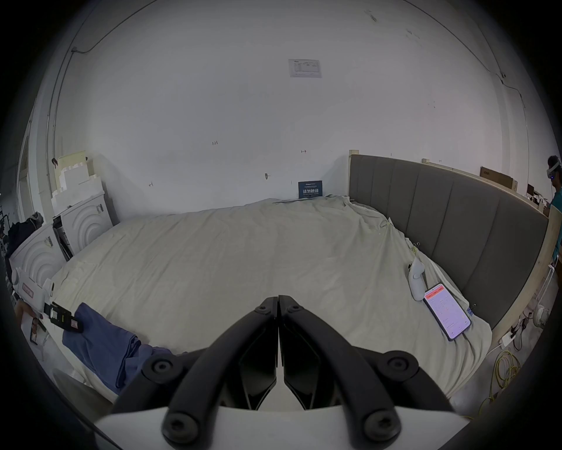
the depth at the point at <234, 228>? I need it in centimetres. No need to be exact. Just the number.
78
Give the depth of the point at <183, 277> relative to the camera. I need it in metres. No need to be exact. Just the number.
0.47
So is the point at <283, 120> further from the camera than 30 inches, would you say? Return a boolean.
True
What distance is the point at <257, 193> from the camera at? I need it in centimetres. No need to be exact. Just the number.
119
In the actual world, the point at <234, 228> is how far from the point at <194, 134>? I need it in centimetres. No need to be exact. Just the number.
80
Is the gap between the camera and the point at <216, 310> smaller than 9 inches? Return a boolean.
False
